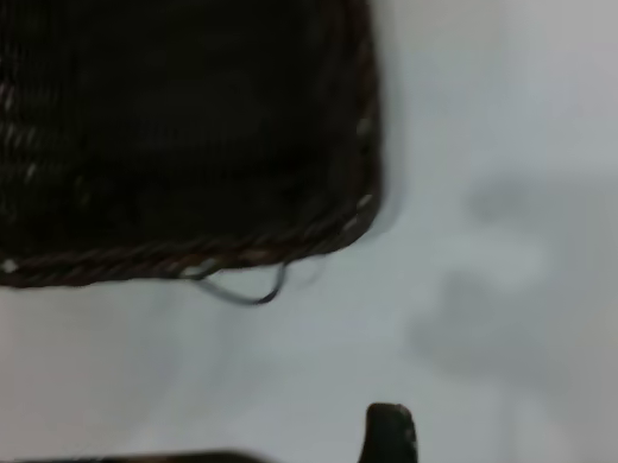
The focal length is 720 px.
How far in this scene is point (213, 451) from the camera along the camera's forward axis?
418 millimetres

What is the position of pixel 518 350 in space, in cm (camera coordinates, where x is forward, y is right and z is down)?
(38.4, 11.2, 6.4)

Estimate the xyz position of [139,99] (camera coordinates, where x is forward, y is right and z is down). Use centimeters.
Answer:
(40.8, -9.4, -7.4)

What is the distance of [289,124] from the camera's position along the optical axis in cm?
39.4

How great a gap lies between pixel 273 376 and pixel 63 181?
164 mm

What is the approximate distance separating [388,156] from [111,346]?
0.642 ft

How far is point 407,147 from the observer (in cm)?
39.0

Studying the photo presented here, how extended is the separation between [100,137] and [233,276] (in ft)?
0.358

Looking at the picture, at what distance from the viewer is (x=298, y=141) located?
0.394 m

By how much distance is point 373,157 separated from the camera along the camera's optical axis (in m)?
0.322

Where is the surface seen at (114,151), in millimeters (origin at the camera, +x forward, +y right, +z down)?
(415, -110, -46)

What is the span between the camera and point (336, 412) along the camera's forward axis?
0.403 m

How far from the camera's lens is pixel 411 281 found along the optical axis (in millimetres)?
392

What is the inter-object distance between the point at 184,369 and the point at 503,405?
0.180 m

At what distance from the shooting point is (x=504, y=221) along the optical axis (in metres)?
0.382

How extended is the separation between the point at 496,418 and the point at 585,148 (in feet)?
0.490

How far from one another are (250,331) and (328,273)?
0.057 metres

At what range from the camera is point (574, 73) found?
37.4cm
